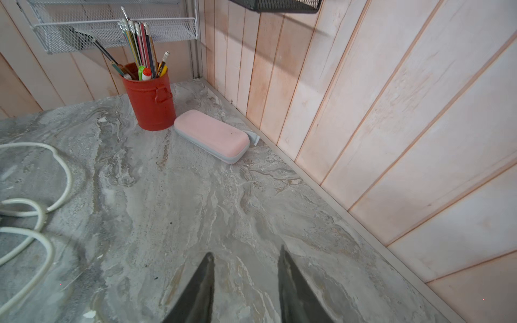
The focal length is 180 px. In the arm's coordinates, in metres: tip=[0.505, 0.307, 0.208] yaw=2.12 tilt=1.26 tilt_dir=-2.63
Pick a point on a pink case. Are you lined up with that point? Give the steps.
Pink case: at (219, 138)
Spot straight below the gripper: (232, 316)
Error right in the image ≈ -0.048 m
Error up in the image ≈ 0.265 m
Image right, in the arm's axes = (cos(yaw), sin(yaw)) = (cos(2.12), sin(2.12)) = (-0.522, 0.853)
Image up, in the arm's axes = (-sin(yaw), cos(yaw)) = (-0.853, -0.522)
Move = error right · image right + error up · image up = -0.048 · (-0.522, 0.853) + 0.265 · (-0.853, -0.522) = (-0.201, -0.179) m
Target = tip + move = (0.505, 0.307) + (-0.201, -0.179) = (0.304, 0.128) m
Distance to move = √((-0.201)² + (-0.179)²) = 0.269 m
Lined up (within 0.02 m)? 0.269 ≥ 0.02, so no
